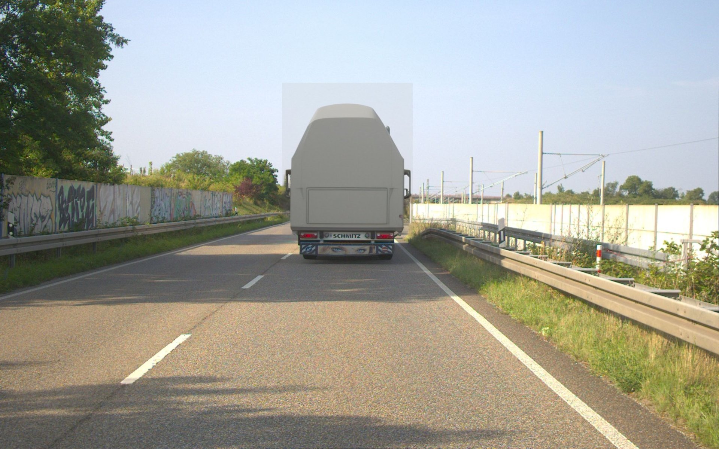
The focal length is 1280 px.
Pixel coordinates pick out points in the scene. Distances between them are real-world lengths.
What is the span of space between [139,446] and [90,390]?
7.85ft

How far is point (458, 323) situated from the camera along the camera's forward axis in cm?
1618

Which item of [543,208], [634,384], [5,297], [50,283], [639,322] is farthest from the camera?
[543,208]

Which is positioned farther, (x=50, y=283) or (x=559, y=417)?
(x=50, y=283)

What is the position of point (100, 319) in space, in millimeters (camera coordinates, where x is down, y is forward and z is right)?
(1250, 16189, -3235)

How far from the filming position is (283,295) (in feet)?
67.9

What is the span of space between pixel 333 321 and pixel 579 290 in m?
3.13

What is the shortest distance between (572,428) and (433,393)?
74.2 inches

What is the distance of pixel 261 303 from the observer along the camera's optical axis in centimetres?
1901

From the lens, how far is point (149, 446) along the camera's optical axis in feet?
26.0

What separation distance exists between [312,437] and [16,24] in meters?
21.7

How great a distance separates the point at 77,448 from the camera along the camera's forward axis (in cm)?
783

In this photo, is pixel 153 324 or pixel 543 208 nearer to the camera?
pixel 153 324

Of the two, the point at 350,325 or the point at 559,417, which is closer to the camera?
the point at 559,417

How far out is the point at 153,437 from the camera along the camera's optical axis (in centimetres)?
818

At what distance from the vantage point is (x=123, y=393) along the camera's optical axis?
33.2ft

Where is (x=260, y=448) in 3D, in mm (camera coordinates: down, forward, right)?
(1391, 7866, -594)

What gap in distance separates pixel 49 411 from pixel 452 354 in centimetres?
479

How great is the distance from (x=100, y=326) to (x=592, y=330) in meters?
5.80

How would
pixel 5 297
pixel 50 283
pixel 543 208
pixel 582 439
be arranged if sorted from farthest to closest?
pixel 543 208
pixel 50 283
pixel 5 297
pixel 582 439

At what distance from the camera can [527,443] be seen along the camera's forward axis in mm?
8193

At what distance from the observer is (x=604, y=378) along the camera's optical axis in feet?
36.6

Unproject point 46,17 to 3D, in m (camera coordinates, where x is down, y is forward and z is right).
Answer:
(-4.35, 27.79, -6.74)
